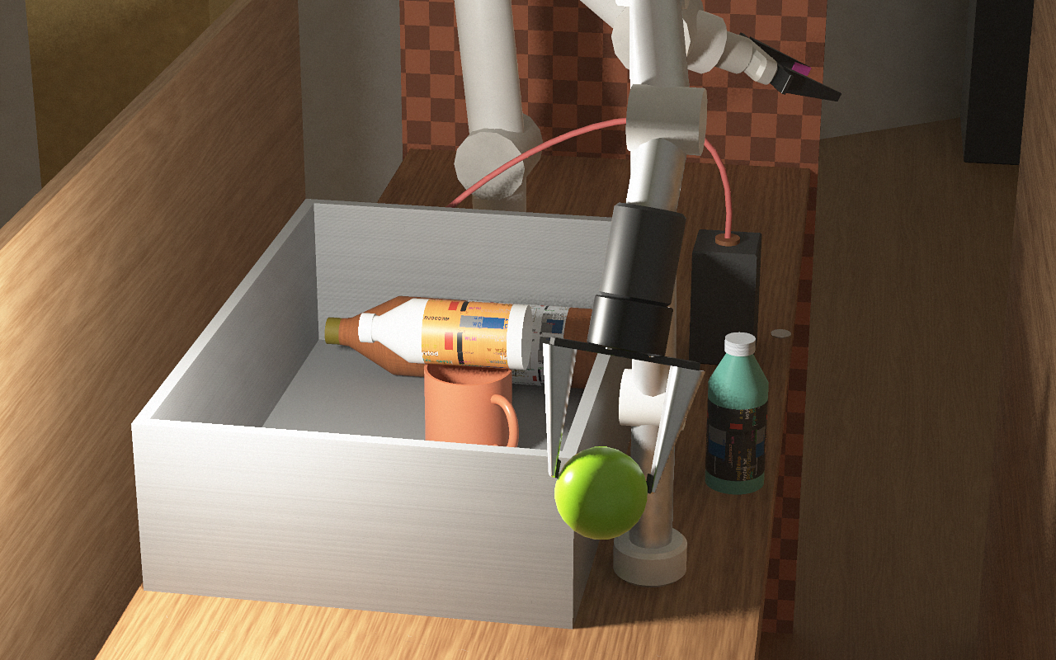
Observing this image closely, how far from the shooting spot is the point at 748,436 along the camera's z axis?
7.412 ft

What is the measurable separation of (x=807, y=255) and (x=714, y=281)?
741 mm

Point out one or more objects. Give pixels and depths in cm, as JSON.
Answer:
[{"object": "bottle", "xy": [454, 332], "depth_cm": 228.3}]

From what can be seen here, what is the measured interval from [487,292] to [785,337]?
1.164 ft

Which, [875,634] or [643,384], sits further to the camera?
[875,634]

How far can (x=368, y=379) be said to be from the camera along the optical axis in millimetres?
2532

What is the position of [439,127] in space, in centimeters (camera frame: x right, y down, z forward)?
(-12.6, -28.9, 325.6)

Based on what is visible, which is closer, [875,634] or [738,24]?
[738,24]

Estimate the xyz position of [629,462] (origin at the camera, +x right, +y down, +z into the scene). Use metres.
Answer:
(0.079, 0.102, 1.764)

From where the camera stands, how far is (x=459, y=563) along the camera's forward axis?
2035 mm

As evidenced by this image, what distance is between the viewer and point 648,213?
1.749 meters

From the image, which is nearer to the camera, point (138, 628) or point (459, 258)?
point (138, 628)

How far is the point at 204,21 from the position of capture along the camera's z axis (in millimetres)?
3372

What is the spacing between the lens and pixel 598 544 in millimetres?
2188

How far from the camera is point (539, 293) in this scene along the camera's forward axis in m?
2.563

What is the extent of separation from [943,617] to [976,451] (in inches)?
23.72

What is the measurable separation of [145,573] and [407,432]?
0.399m

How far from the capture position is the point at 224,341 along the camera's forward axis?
226.2cm
